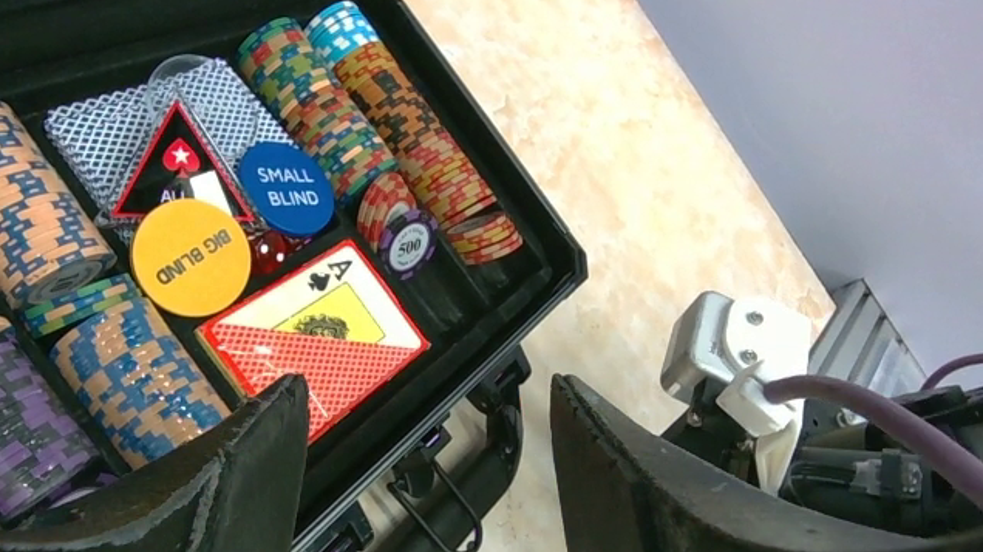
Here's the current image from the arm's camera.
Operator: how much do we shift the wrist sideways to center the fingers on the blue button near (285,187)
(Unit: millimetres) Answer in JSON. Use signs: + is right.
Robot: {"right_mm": -66}
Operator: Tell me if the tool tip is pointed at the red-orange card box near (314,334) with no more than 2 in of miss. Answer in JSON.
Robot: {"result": false}
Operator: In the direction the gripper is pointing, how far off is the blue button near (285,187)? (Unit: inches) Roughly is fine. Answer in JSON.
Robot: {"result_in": 6}
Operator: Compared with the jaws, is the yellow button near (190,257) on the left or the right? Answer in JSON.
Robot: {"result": "left"}
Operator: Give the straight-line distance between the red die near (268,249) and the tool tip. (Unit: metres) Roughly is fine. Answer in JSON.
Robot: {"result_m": 0.17}
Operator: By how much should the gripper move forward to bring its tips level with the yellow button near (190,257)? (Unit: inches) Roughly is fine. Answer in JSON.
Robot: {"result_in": 4}
